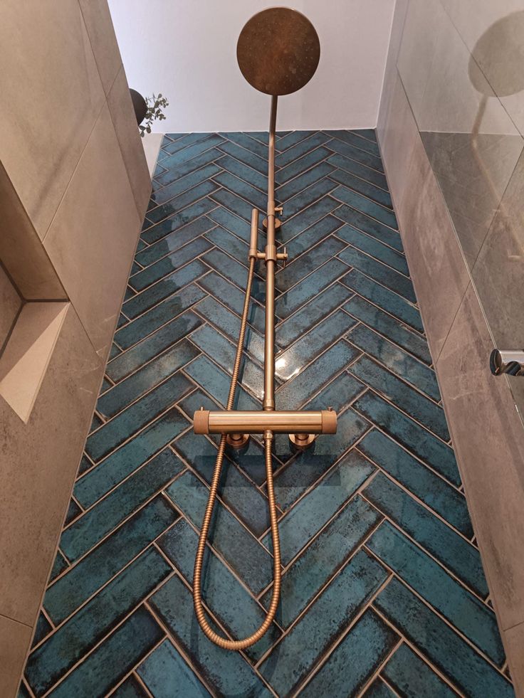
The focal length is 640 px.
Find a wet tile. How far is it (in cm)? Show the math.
Location: (218, 588)
Opposite edges: (170, 530), (268, 648)
Span in the image = √((268 - 170)² + (648 - 530)²) = 153 px
Physical span ≈ 28.0 cm
Depth = focal length · physical span / span in the image = 640 · 28.0 / 153 = 117.1 cm
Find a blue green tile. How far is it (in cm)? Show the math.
Location: (439, 590)
Opposite edges: (376, 530), (503, 651)
Span in the image = √((503 - 376)² + (651 - 530)²) = 175 px
Physical span ≈ 31.8 cm
Depth = focal length · physical span / span in the image = 640 · 31.8 / 175 = 116.3 cm
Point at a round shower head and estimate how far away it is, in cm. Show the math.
Location: (278, 50)
Opposite edges: (272, 94), (284, 7)
Span in the image = √((284 - 272)² + (94 - 7)²) = 88 px
Physical span ≈ 21.7 cm
Depth = focal length · physical span / span in the image = 640 · 21.7 / 88 = 157.8 cm
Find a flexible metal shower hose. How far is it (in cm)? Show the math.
Location: (210, 511)
Opposite edges: (233, 648), (250, 261)
Span in the image = √((250 - 233)² + (648 - 261)²) = 387 px
Physical span ≈ 64.8 cm
Depth = focal length · physical span / span in the image = 640 · 64.8 / 387 = 107.2 cm
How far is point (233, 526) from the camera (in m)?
1.254
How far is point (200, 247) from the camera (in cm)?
184.0
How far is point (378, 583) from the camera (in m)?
1.179
